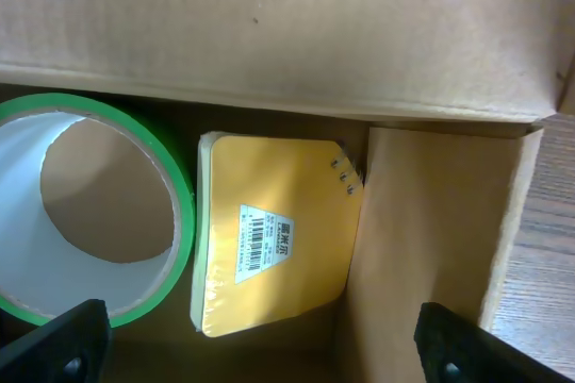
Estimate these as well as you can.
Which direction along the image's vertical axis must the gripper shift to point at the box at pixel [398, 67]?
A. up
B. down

A. up

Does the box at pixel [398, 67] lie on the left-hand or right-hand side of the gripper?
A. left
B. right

B. right

